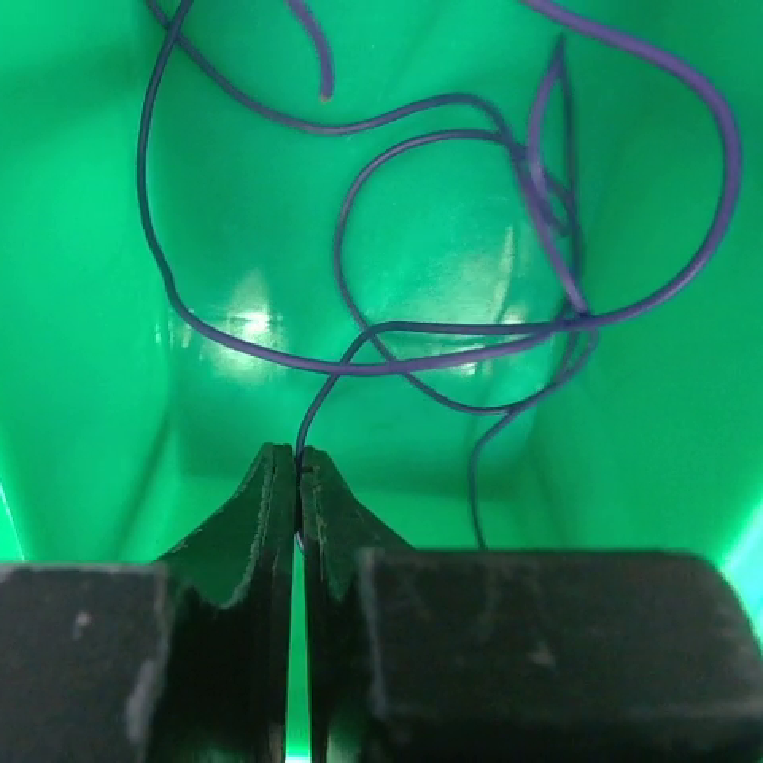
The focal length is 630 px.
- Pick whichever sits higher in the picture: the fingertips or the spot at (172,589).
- the fingertips
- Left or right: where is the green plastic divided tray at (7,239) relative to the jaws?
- left
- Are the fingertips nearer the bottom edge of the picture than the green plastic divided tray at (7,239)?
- yes
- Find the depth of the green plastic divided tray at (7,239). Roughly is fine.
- approx. 0.08 m
